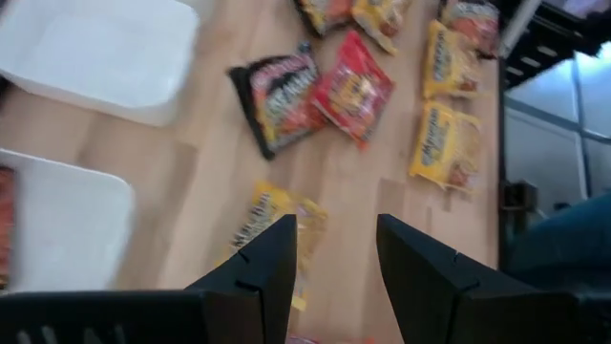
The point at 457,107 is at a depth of 57.3 centimetres.
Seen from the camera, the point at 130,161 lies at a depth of 38.6 centimetres.
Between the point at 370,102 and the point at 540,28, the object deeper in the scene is the point at 540,28.
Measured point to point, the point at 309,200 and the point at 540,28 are 69.5 centimetres apart.
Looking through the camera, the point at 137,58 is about 41.6 centimetres away.
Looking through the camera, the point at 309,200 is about 44.2 centimetres away.
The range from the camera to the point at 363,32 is 54.9 centimetres.
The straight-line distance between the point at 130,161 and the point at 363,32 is 43.2 centimetres.
